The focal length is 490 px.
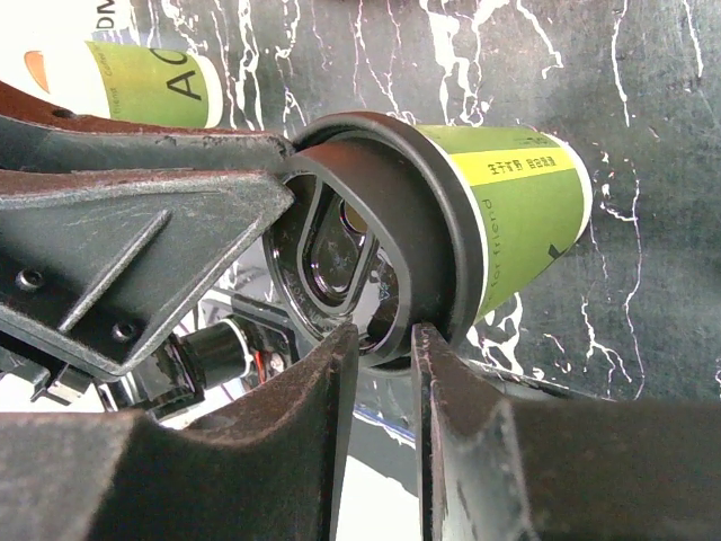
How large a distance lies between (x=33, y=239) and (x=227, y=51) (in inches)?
12.28

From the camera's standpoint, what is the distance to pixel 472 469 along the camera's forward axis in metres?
0.049

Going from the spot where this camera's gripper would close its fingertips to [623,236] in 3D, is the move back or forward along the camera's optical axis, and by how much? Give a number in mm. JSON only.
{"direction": "forward", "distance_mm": 52}

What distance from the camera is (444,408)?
81mm

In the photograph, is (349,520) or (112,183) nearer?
(112,183)

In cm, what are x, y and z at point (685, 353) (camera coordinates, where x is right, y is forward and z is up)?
(13.8, 19.4, -3.5)

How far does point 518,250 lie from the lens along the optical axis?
0.159 m

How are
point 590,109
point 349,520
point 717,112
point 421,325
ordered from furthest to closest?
point 349,520
point 590,109
point 717,112
point 421,325

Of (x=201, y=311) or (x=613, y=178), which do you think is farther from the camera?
(x=201, y=311)

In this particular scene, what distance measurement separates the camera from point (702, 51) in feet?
0.532

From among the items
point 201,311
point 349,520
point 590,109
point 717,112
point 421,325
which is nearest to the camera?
point 421,325

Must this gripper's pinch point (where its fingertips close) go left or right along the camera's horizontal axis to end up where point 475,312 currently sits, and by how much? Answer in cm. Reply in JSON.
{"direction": "right", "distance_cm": 2.8}

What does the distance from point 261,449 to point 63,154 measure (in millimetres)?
150

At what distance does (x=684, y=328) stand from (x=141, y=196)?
0.208 metres

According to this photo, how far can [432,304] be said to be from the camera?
0.456 ft

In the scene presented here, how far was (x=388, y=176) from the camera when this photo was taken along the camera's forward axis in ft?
0.457

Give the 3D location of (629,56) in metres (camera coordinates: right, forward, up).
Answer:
(0.105, 0.181, 0.084)

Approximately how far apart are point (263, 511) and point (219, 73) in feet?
1.413

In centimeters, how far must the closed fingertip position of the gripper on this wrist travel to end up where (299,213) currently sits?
4.8

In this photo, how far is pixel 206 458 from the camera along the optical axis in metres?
0.046

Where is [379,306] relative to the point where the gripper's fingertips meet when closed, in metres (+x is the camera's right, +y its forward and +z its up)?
(-0.001, 0.001, 0.008)

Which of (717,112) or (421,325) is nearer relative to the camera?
(421,325)

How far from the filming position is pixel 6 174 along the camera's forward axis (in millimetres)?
141

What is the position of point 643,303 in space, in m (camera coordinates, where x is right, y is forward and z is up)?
(0.124, 0.202, -0.015)

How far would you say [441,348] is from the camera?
117 mm

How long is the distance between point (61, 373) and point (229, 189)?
81 millimetres

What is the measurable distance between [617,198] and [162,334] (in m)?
0.184
